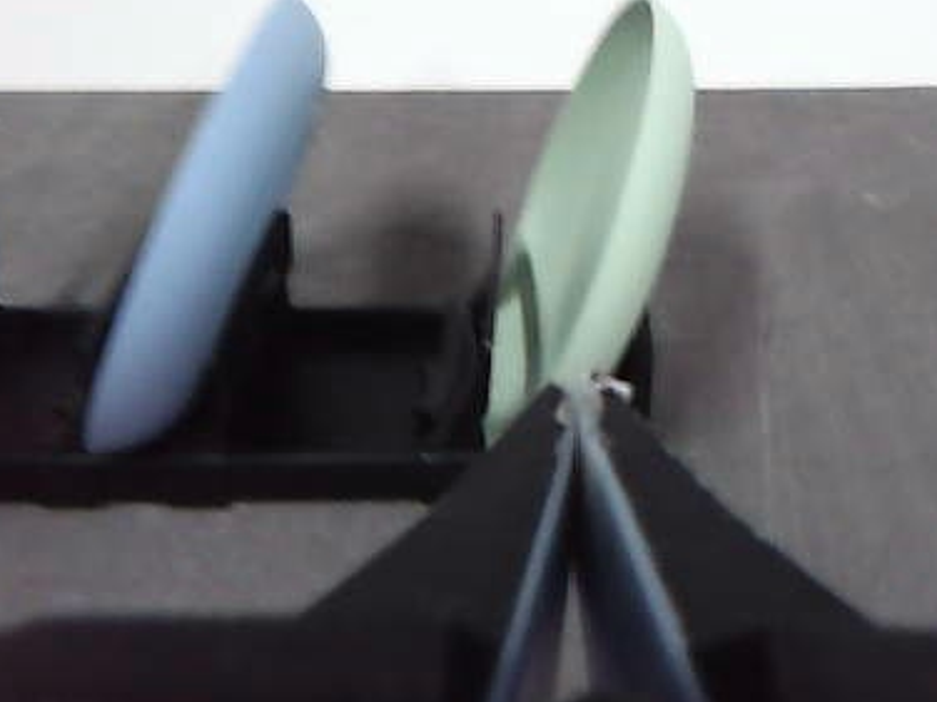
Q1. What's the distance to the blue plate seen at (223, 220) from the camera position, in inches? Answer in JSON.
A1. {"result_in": 14.8}

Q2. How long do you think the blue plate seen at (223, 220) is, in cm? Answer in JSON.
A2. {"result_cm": 18.0}

